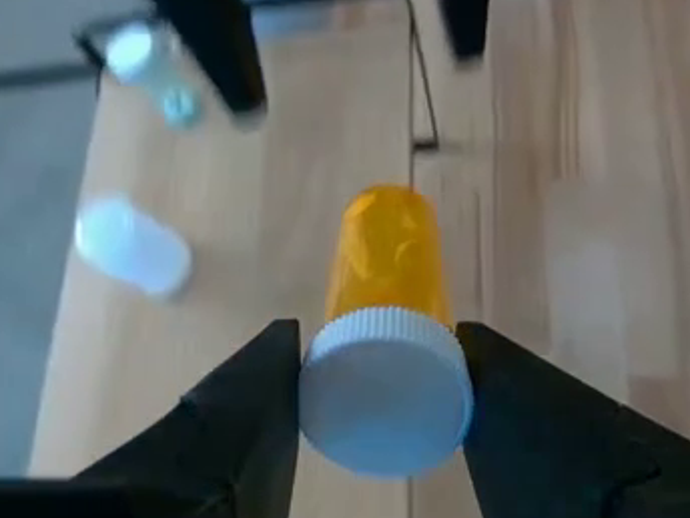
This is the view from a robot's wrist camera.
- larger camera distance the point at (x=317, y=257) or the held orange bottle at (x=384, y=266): point at (x=317, y=257)
